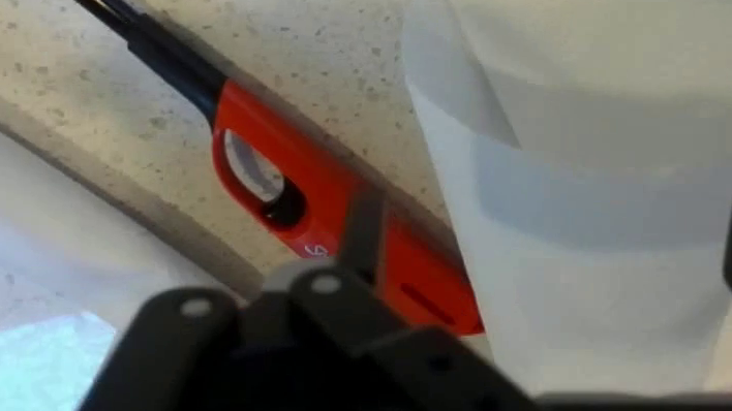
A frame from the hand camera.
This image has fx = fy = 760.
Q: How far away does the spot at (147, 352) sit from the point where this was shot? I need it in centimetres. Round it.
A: Roughly 10 cm.
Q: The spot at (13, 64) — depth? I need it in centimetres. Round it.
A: Around 29 cm.
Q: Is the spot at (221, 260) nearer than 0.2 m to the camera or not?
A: No.
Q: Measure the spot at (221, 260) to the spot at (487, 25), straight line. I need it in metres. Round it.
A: They're about 0.16 m apart.
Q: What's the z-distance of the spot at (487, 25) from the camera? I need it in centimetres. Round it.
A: The spot at (487, 25) sits about 27 cm away.
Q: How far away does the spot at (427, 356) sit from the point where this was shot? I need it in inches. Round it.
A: Maybe 4 in.
